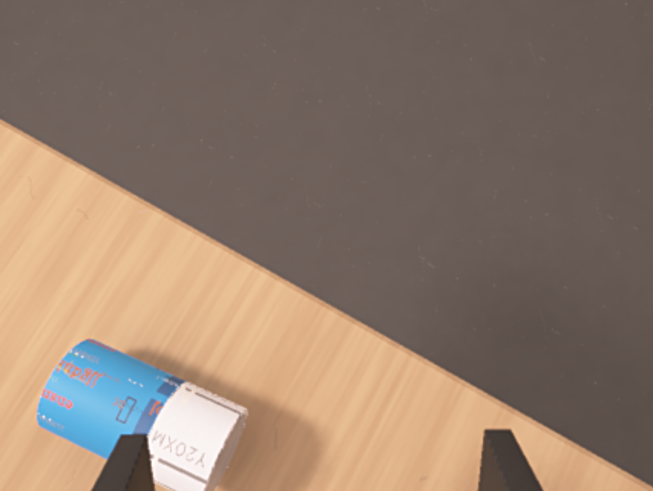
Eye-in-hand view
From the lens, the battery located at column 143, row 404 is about 7.7 in away.
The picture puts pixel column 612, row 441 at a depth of 41.5 in.
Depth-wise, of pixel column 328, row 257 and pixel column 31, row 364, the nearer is pixel column 31, row 364.
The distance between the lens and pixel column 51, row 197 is 9.8 in.
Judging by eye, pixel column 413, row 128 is 47.7 in from the camera.
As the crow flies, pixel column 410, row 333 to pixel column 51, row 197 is 36.2 in.
